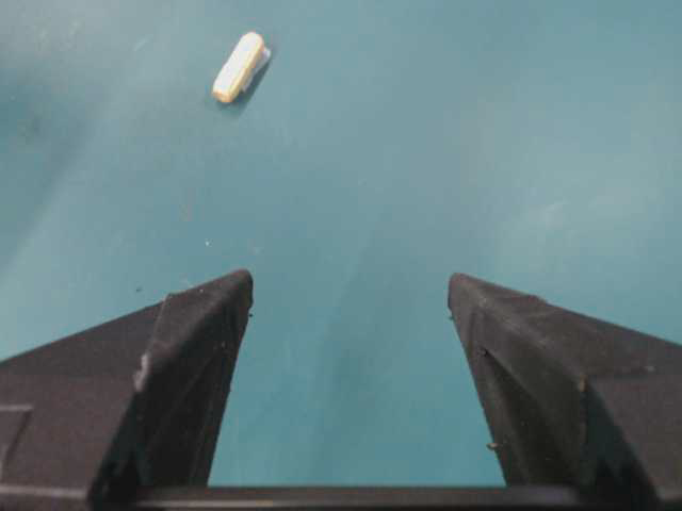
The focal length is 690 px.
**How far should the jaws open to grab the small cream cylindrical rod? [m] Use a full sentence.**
In reality, the small cream cylindrical rod is 0.010m wide.

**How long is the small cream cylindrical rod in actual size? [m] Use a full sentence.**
The true length of the small cream cylindrical rod, not its pixel size, is 0.025m.

